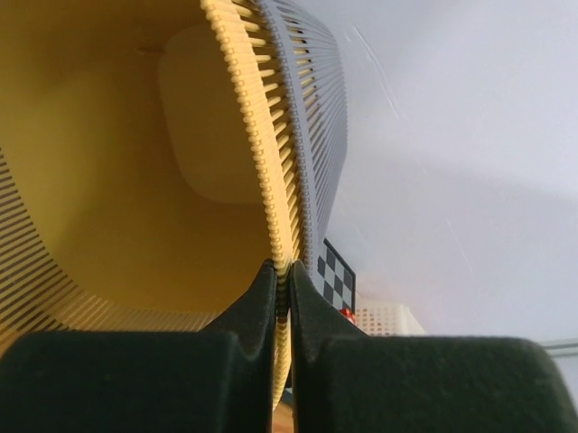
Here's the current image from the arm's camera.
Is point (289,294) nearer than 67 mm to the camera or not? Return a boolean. False
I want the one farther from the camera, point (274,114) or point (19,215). Point (19,215)
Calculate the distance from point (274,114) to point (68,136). Approximately 175 mm
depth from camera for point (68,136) Approximately 241 mm
